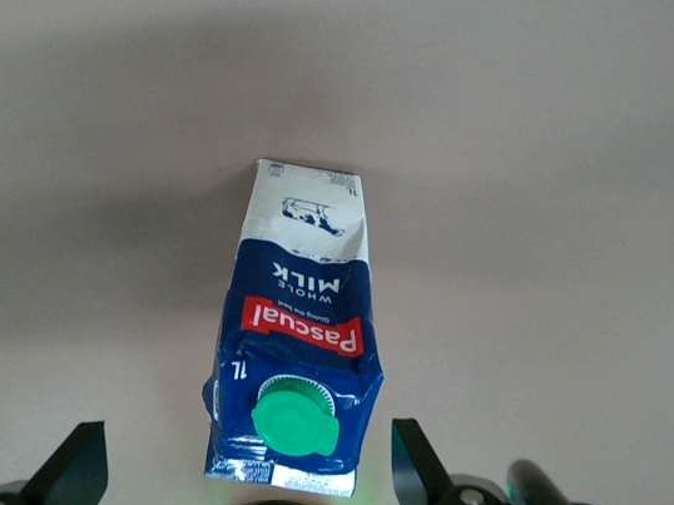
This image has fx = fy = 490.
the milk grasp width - 69 millimetres
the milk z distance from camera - 203 millimetres
